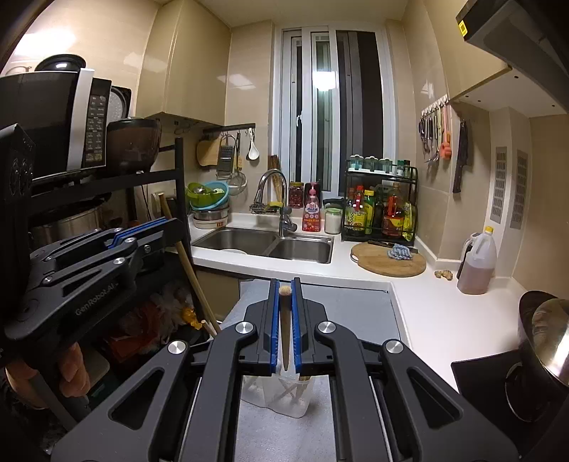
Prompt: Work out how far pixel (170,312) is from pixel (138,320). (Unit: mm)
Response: roughly 219 mm

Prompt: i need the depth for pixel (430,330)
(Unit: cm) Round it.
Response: roughly 44 cm

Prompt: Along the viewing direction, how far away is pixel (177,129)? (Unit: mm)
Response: roughly 1119 mm

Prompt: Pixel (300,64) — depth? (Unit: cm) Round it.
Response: roughly 115 cm

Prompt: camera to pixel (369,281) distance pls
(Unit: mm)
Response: roughly 720 mm

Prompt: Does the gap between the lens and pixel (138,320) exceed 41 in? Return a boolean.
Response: false

